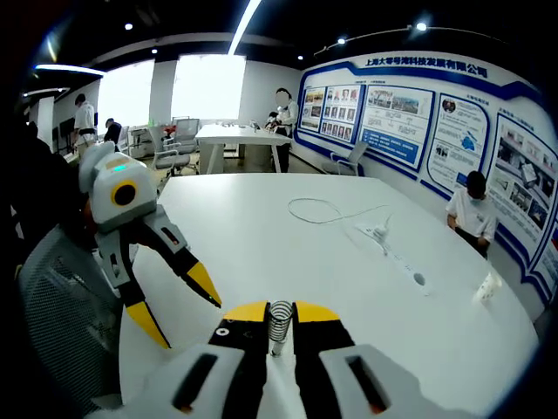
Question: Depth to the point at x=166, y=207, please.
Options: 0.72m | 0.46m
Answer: 0.46m

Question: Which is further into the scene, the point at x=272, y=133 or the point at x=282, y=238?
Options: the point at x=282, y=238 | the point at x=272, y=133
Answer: the point at x=272, y=133

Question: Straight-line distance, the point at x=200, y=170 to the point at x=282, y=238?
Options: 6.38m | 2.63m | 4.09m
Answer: 2.63m

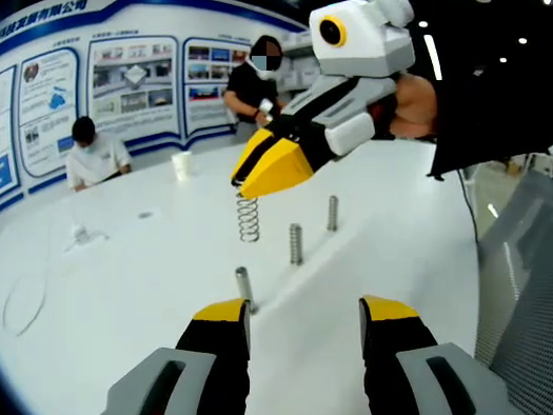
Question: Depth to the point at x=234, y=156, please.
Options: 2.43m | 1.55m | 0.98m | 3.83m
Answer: 0.98m

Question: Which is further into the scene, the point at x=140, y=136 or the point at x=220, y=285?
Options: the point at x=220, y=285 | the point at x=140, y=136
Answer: the point at x=140, y=136

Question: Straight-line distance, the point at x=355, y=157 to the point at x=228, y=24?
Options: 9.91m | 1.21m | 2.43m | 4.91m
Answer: 2.43m

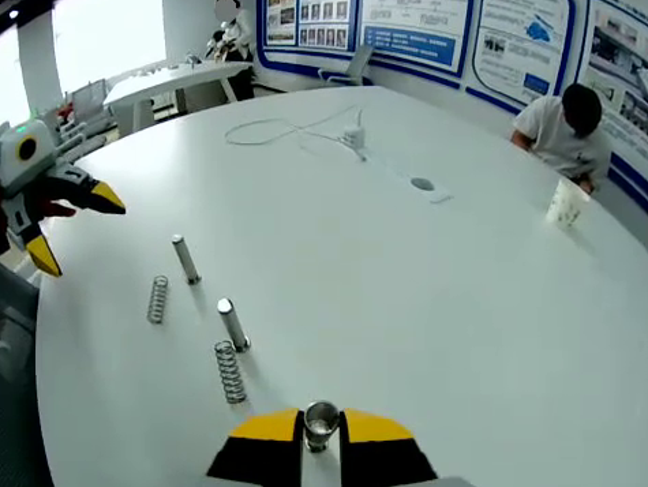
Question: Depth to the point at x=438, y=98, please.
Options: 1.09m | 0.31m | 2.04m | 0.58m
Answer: 2.04m

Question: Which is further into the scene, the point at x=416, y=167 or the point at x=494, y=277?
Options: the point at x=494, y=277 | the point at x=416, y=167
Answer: the point at x=416, y=167

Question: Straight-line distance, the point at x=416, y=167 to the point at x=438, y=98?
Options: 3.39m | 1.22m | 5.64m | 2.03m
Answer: 2.03m

